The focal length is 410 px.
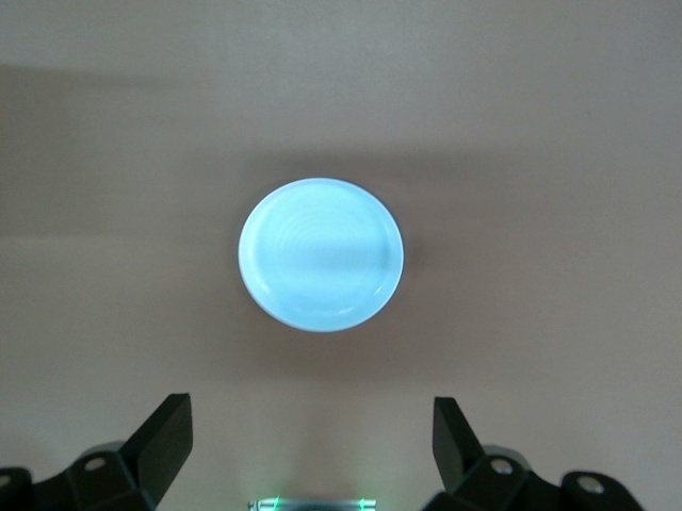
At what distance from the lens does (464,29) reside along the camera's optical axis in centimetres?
40.0

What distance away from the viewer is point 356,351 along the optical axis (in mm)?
539

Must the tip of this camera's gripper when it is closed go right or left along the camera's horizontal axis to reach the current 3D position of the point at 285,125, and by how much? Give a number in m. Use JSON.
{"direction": "left", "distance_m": 0.051}

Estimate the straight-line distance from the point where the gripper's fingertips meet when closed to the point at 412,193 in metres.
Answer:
0.337

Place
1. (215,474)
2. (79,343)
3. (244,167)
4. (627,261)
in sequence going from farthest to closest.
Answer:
1. (215,474)
2. (79,343)
3. (627,261)
4. (244,167)

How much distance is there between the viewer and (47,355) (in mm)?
544

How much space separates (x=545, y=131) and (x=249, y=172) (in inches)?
12.60

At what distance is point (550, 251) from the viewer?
1.589 ft

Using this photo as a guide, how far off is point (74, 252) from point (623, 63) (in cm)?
63.8

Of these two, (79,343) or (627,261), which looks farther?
(79,343)

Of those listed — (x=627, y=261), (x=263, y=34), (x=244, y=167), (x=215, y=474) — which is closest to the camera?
(x=263, y=34)

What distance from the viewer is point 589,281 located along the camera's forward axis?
49.8 cm

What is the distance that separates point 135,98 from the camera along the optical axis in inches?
16.77

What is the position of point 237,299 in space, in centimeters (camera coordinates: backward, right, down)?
(-51.3, -13.3, 5.3)

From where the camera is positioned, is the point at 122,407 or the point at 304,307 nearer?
the point at 304,307

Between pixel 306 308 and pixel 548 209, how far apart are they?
0.304 metres

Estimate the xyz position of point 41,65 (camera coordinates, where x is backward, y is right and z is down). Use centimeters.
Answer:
(-41.5, -30.7, -19.5)

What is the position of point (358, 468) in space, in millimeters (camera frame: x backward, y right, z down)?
(-615, 22, 318)

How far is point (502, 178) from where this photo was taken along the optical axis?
1.488 ft

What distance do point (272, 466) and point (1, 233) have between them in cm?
47.2

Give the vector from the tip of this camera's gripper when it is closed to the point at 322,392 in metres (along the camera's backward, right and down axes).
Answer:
(-0.399, -0.018, 0.125)

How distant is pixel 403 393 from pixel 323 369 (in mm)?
115

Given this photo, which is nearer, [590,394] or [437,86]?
[437,86]

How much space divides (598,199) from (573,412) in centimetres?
30.6

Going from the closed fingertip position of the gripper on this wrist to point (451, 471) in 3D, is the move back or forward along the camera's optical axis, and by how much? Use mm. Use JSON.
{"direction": "back", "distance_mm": 39}

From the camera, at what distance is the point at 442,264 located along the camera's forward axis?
19.38 inches

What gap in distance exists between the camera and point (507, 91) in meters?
0.420
